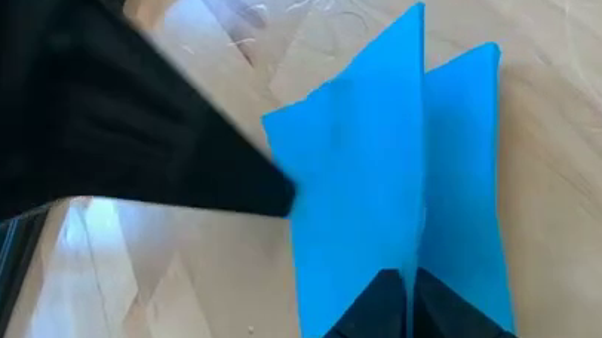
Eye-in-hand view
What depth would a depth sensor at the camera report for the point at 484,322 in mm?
72 mm
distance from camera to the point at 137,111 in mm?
123 mm
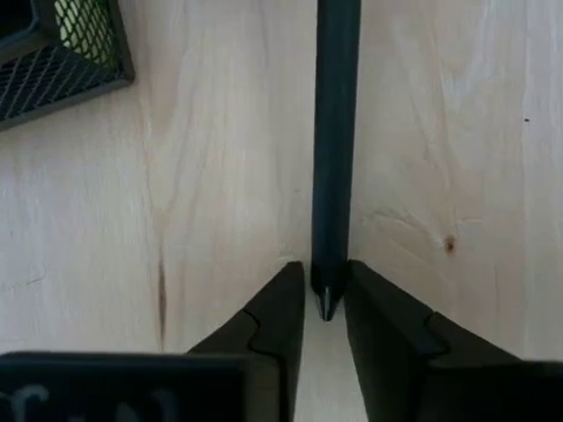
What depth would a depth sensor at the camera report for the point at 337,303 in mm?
92 mm
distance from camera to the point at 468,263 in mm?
97 mm
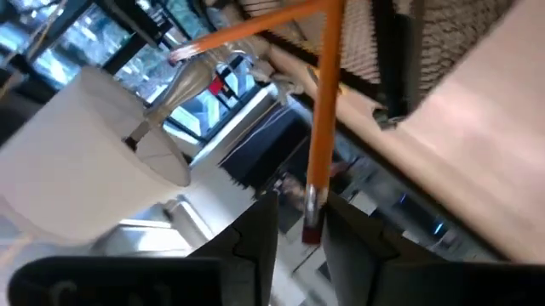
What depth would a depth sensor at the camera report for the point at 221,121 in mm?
5255 mm
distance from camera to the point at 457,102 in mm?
229 mm
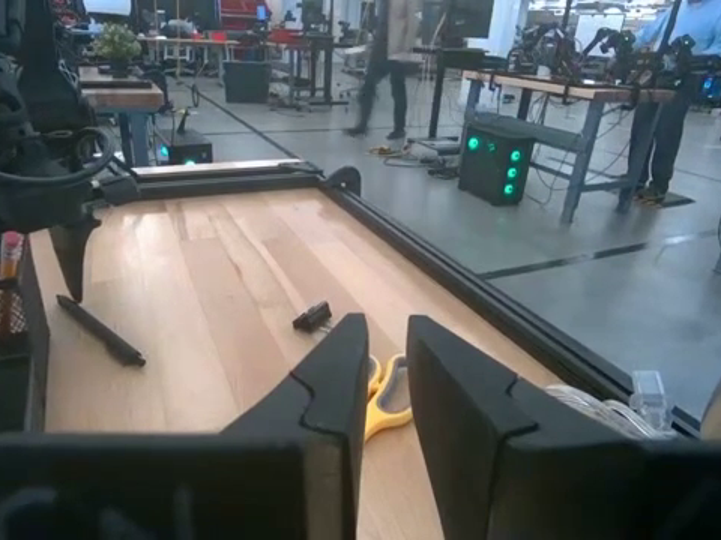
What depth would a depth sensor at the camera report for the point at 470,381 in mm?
76 mm
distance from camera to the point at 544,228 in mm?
3164 mm
